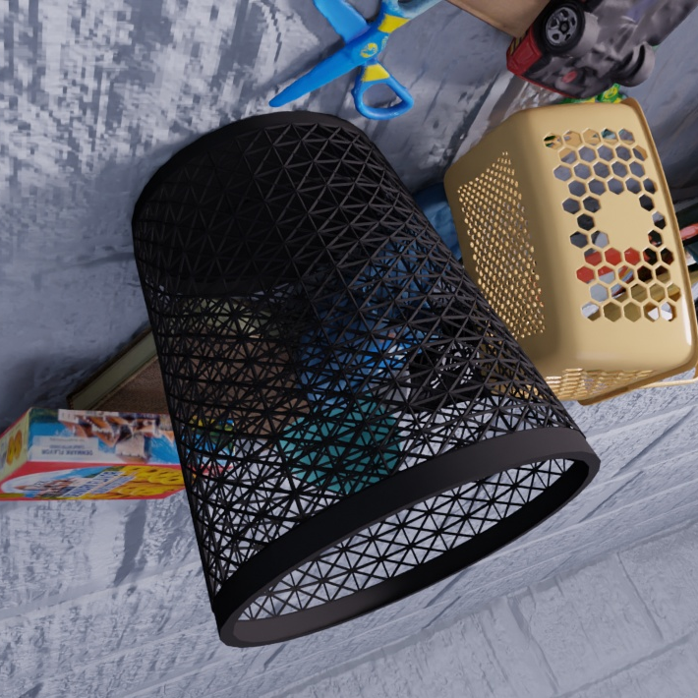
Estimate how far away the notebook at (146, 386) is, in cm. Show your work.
Opposite edges: (76, 389), (246, 430)
Actual size across the view ≈ 14.1 cm
Size in the image = √((246 - 76)² + (430 - 389)²) = 175 px
Focal length ≈ 900 px
Depth = focal length · actual size / size in the image = 900 · 14.1 / 175 = 72.5 cm
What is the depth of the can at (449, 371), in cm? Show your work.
Opposite edges: (388, 390), (526, 371)
Actual size across the view ≈ 12.7 cm
Size in the image = √((526 - 388)² + (390 - 371)²) = 139 px
Depth = focal length · actual size / size in the image = 900 · 12.7 / 139 = 82.2 cm
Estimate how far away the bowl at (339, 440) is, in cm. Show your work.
Opposite edges: (290, 471), (396, 420)
Actual size across the view ≈ 11.3 cm
Size in the image = √((396 - 290)² + (471 - 420)²) = 118 px
Depth = focal length · actual size / size in the image = 900 · 11.3 / 118 = 86.2 cm
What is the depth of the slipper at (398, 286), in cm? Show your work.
Opposite edges: (432, 185), (432, 411)
Actual size across the view ≈ 16.8 cm
Size in the image = 411 - 185 = 226 px
Depth = focal length · actual size / size in the image = 900 · 16.8 / 226 = 66.9 cm
